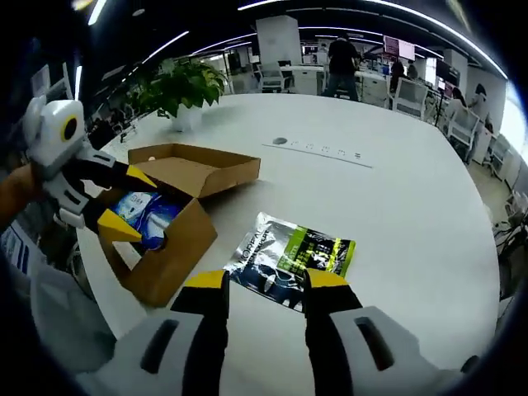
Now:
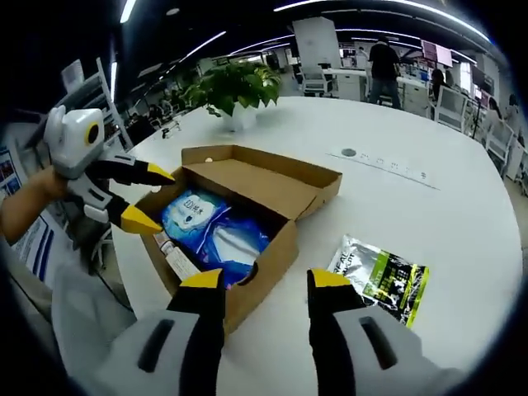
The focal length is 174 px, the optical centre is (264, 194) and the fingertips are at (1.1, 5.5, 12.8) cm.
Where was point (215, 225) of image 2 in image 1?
[148, 211]
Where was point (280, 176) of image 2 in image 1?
[201, 166]
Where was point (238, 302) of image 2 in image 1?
[159, 268]
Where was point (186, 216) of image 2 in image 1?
[131, 208]
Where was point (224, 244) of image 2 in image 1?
[155, 226]
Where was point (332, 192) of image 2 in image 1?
[247, 175]
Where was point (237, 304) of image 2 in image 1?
[158, 269]
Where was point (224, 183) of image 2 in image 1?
[156, 176]
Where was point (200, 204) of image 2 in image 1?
[142, 196]
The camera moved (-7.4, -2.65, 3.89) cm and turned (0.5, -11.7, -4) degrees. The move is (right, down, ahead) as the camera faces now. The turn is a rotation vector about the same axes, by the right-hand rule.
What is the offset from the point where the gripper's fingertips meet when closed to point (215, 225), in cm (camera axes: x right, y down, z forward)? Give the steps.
Match in image 1: (148, 211)
Lens distortion: too large to triangulate
Depth by eye ≈ 25.5 cm
Right of the camera ≈ -7.5 cm
Down from the camera ≈ 4.6 cm
Offset = (right, down, depth) - fingertips = (-7.5, 4.6, 25.5) - (1.1, 5.5, 12.8) = (-8.6, -0.9, 12.7) cm
Between the fingers? no
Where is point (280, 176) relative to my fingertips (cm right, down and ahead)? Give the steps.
Match in image 1: (201, 166)
Lens distortion: too large to triangulate
Depth by eye ≈ 35.8 cm
Right of the camera = (x - centre x) × depth / focal length = (280 - 264) × 35.8 / 174 = 3.3 cm
Down from the camera = (y - centre y) × depth / focal length = (176 - 194) × 35.8 / 174 = -3.7 cm
Offset = (right, down, depth) - fingertips = (3.3, -3.7, 35.8) - (1.1, 5.5, 12.8) = (2.2, -9.2, 23.0) cm
Between the fingers? no
